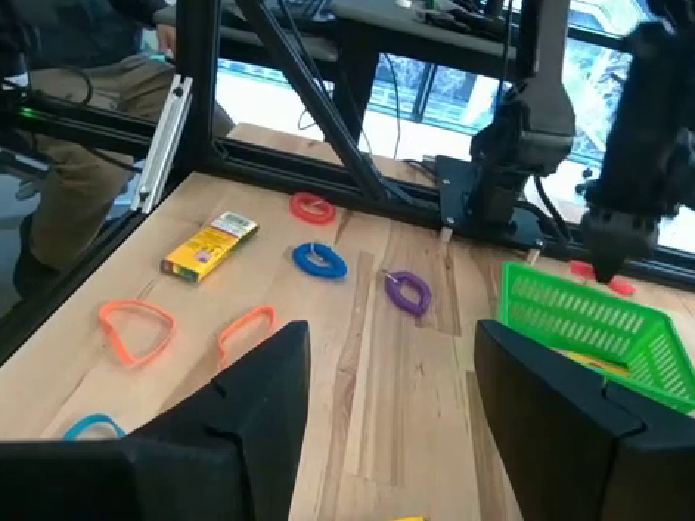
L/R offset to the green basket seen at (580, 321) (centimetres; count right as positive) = 20
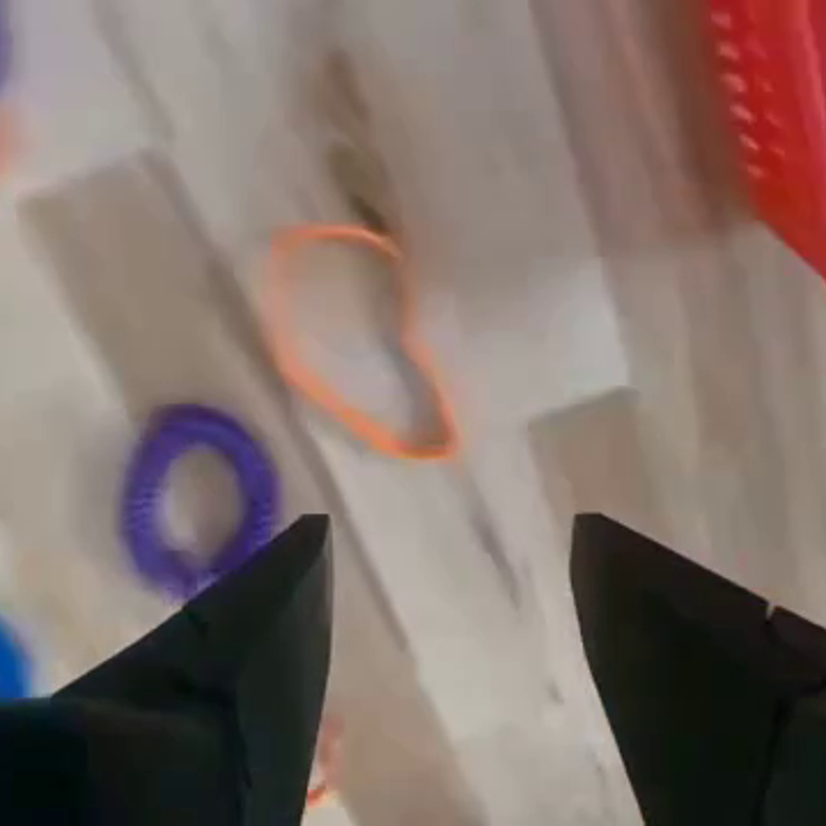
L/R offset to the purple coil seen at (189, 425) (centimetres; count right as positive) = -7
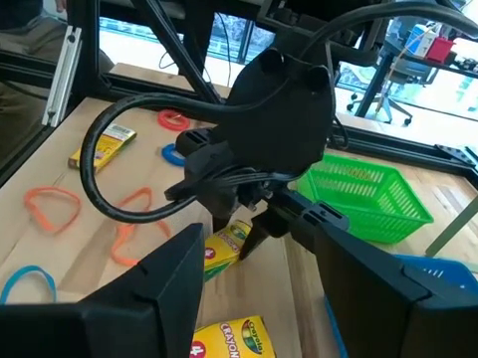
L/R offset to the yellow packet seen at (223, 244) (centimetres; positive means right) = -2
